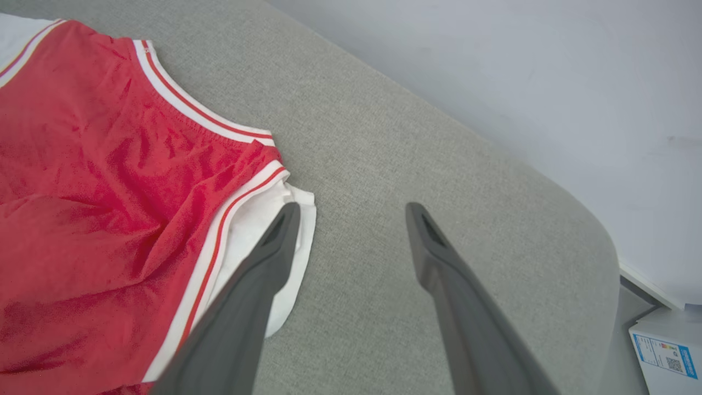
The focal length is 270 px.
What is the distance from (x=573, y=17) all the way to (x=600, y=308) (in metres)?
0.311

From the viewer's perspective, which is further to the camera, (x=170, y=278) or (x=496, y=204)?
(x=496, y=204)

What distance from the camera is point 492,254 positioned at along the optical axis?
0.250 m

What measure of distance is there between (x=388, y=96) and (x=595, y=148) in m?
0.351

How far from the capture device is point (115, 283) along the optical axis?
0.178 meters

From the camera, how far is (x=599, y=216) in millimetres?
501

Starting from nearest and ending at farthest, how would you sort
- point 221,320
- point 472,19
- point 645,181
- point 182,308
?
point 221,320 → point 182,308 → point 472,19 → point 645,181

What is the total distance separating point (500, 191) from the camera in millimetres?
273

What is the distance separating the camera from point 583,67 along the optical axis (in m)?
0.312

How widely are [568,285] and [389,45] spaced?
1.316 feet

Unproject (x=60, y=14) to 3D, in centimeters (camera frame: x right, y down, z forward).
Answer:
(-26.9, -16.8, 22.8)

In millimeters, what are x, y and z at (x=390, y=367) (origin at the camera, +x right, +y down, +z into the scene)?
(32, 136, 208)

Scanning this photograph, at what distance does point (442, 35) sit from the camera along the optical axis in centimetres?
37.0

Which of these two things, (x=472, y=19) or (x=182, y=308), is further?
(x=472, y=19)

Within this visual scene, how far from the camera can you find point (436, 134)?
27.9 cm

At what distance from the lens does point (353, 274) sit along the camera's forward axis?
0.219m

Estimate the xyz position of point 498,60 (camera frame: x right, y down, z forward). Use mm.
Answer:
(204, -185, 359)

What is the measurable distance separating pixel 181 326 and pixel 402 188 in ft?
0.662

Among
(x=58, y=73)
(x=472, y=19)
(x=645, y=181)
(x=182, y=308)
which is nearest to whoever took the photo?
(x=182, y=308)

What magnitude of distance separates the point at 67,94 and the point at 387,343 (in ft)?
1.087

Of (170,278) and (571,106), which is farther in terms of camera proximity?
(571,106)

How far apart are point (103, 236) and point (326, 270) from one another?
0.540ft

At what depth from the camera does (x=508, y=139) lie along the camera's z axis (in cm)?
46.4
